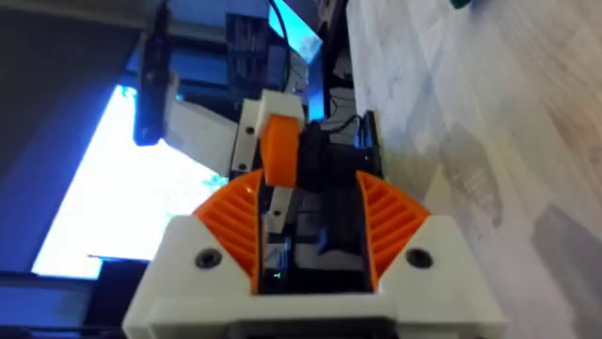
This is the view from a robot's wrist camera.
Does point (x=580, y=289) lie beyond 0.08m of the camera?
yes

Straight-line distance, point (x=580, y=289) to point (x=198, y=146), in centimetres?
32.3cm

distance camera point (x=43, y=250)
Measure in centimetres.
203.0cm

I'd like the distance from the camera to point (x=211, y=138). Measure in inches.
13.8in

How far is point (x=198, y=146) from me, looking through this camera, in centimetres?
35.9cm

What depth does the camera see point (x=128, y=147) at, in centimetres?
253.3cm

